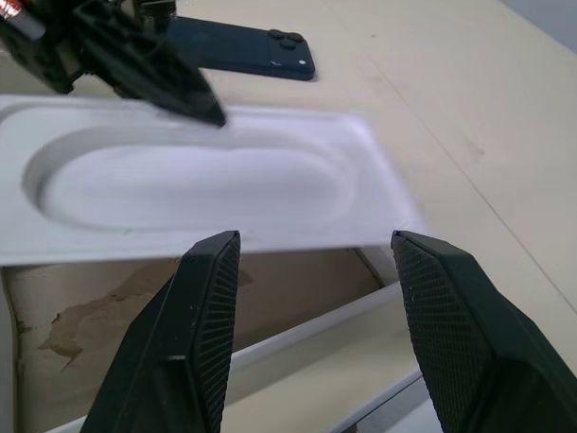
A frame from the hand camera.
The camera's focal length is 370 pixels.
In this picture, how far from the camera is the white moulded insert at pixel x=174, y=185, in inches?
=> 6.1 inches.
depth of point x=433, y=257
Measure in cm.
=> Around 7.8 centimeters.
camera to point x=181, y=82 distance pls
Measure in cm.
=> Looks like 15.4 centimeters.
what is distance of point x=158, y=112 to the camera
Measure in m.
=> Somewhere near 0.166 meters.
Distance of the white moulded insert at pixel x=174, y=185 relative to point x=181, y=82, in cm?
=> Looks like 4.3 centimeters.
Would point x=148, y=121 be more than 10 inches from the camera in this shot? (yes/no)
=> no
